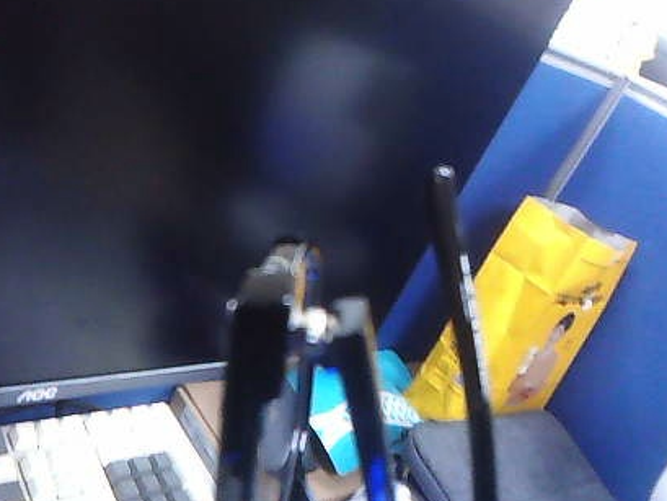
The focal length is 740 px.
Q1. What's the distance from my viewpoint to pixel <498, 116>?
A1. Approximately 54.5 cm

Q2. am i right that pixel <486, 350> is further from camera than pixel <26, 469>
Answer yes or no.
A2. Yes

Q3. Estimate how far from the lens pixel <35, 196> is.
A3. Approximately 35.5 cm

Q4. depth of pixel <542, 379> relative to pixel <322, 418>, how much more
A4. Approximately 12.1 cm

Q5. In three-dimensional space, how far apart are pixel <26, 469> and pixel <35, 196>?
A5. Approximately 27.9 cm

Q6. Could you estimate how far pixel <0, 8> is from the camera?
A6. Approximately 29.5 cm

